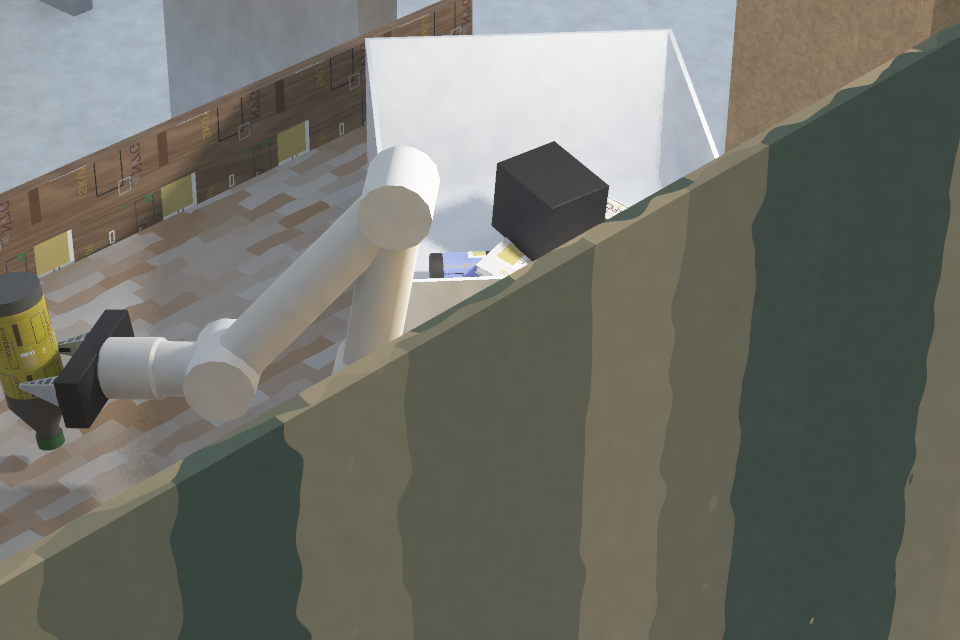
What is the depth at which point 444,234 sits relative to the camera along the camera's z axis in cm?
290.5

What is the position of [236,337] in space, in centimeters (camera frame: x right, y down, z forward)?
(-25.2, 1.8, 232.4)

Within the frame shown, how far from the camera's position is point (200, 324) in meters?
2.724

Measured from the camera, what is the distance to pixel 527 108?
9.728 feet

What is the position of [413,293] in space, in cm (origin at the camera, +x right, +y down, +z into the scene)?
(-7.1, -2.8, 240.3)

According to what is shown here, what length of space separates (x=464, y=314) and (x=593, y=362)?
0.199 metres

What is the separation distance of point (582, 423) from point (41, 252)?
3.635 feet

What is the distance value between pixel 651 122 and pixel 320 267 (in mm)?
840

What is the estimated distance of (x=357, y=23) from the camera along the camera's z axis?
14.213 ft

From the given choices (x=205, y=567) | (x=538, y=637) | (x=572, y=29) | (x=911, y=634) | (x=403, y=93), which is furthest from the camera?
(x=572, y=29)

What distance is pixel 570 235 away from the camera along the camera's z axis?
2722 mm

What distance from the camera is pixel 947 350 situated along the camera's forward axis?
8.114 ft

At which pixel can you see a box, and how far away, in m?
(546, 199), 2.682 m

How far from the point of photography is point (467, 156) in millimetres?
2996

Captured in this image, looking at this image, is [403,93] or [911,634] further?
[403,93]

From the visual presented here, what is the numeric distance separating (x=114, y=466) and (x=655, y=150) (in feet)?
3.025

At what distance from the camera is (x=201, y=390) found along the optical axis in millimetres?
2330

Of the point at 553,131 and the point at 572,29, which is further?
the point at 572,29
